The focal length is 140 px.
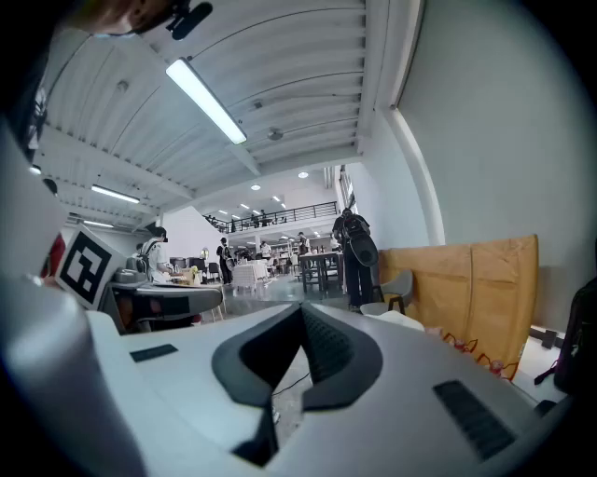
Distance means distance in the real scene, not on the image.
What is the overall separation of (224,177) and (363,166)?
279.8 centimetres

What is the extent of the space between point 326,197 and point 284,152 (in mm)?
3269

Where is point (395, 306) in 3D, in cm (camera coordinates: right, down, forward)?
(85.3, 63.8, 102.4)

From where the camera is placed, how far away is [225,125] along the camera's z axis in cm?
119.6

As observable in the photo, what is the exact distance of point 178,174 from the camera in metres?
2.165

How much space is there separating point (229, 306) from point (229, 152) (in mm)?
2893

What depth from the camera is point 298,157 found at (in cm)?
238.9

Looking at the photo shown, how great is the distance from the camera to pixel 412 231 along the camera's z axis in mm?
1175

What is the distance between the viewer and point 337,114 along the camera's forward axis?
156.2 centimetres

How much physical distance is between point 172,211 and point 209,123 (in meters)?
3.084

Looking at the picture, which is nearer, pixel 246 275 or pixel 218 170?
pixel 218 170

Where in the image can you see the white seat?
[402, 320]

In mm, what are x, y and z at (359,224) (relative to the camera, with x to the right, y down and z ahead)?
(859, -158, 1922)

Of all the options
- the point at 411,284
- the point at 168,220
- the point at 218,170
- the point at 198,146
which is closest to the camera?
the point at 411,284

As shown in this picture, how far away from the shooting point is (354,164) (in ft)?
9.068

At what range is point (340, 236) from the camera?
206.0 centimetres

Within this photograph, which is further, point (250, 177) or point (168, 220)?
point (168, 220)

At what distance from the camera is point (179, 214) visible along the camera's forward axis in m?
3.943
